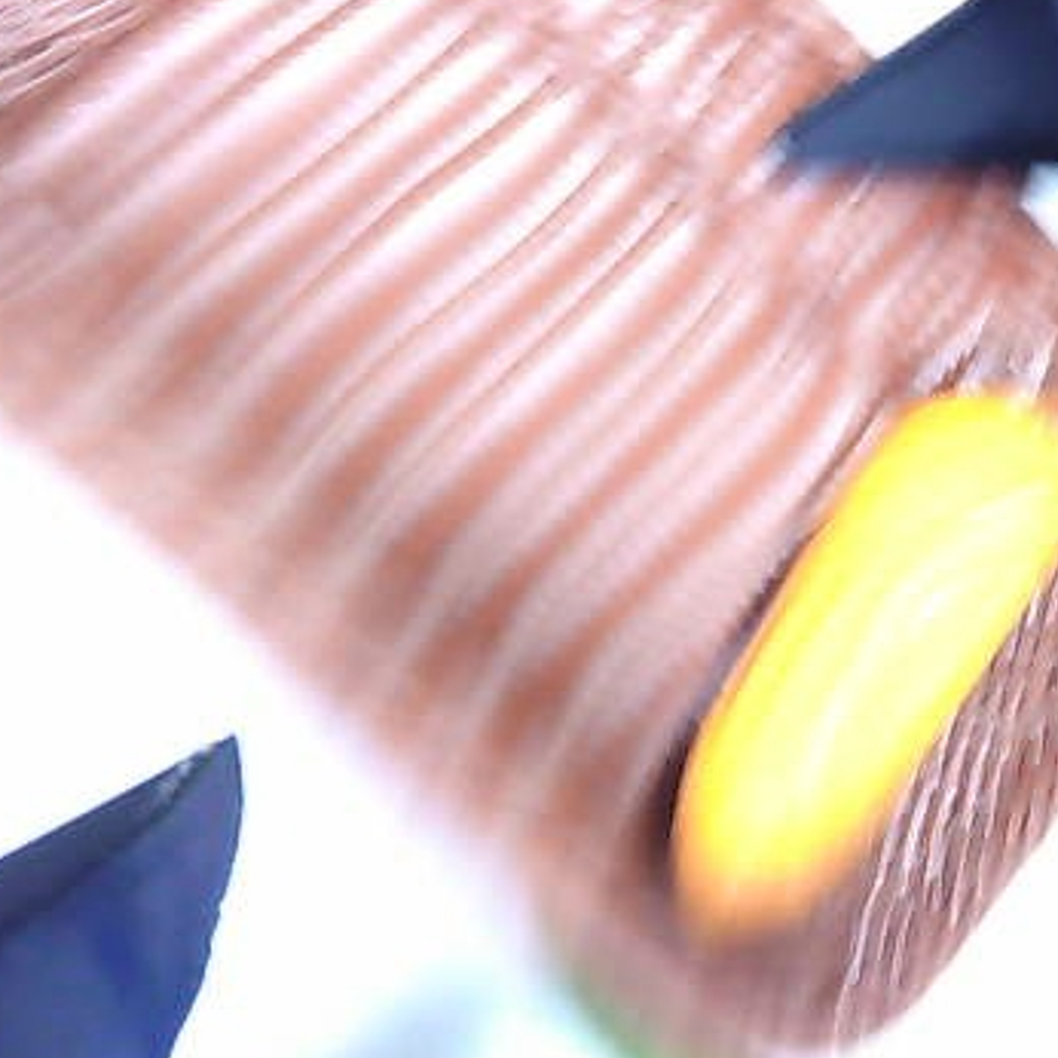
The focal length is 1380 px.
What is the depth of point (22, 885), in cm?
8.6
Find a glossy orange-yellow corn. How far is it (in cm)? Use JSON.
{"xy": [888, 649], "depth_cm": 30.6}
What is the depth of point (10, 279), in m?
0.320
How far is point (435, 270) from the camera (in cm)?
34.5
